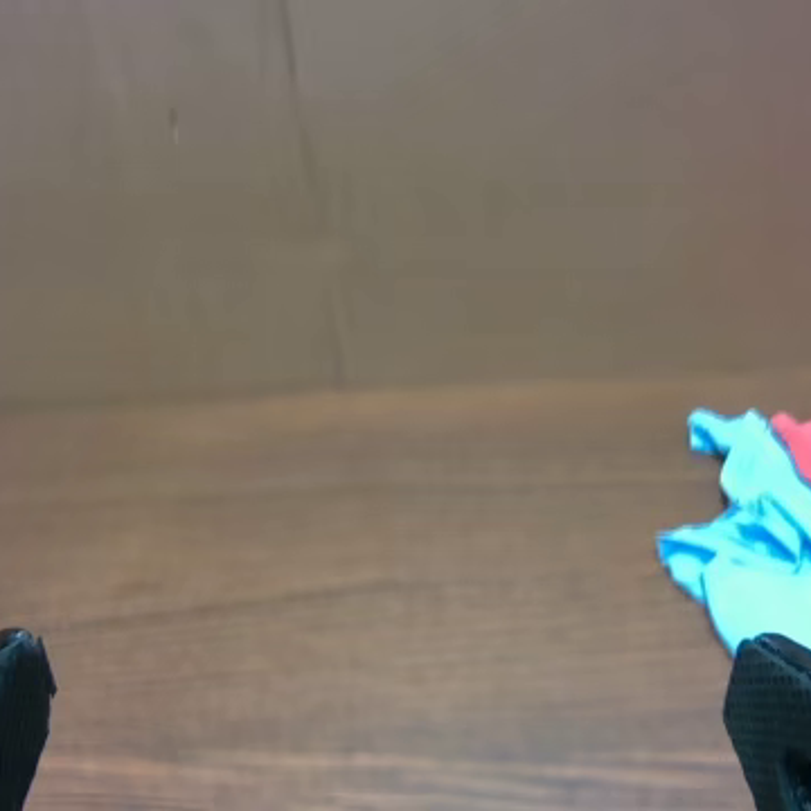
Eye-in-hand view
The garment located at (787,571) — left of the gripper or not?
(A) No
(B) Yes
(A)
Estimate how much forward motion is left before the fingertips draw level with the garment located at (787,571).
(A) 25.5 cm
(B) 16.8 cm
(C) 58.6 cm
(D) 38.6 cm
(A)
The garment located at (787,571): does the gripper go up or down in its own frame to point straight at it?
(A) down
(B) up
(A)
